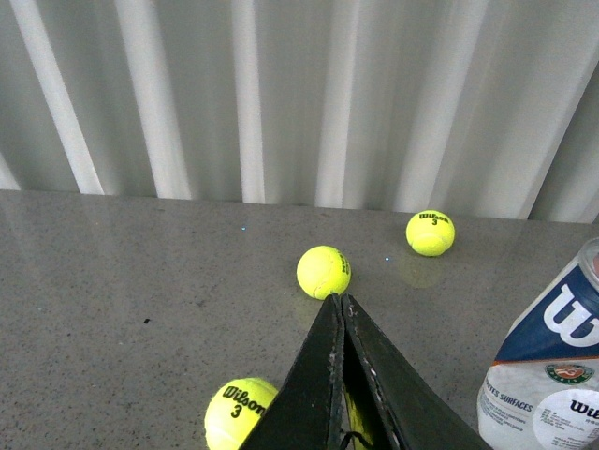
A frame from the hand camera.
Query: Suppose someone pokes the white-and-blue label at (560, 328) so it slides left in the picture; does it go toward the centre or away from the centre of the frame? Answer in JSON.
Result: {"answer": "toward the centre"}
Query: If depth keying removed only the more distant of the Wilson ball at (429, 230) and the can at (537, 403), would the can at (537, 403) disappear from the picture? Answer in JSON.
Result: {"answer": "no"}
